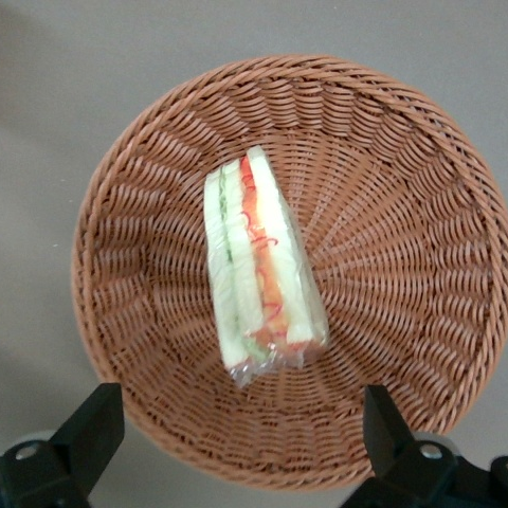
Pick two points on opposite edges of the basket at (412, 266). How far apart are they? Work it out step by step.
True span: about 29.0 cm
Opposite edges: (101, 378), (484, 162)
Span in pixels = sqrt((484 - 101)^2 + (378 - 162)^2) = 440 px
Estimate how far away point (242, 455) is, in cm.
29.9
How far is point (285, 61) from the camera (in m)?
0.25
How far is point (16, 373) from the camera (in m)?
0.35
